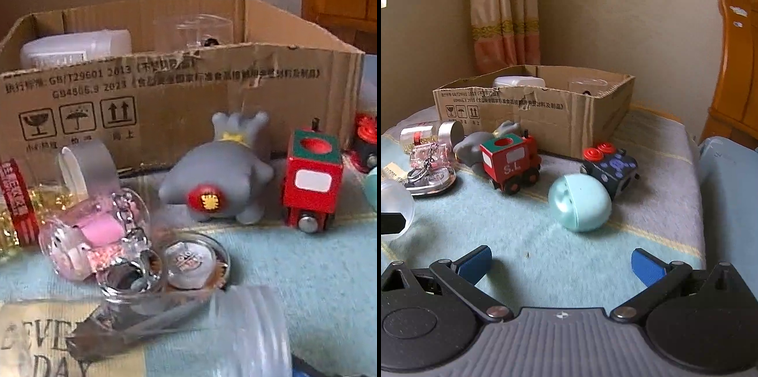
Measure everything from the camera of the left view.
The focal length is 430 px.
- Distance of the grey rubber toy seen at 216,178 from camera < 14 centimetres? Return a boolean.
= false
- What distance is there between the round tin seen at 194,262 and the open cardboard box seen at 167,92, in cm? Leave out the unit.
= 10.7
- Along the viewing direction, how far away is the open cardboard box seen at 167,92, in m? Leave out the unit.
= 0.253
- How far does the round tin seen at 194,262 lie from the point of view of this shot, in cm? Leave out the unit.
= 20.0
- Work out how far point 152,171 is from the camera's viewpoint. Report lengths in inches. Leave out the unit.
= 11.1
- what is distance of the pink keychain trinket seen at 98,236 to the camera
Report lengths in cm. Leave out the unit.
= 19.5
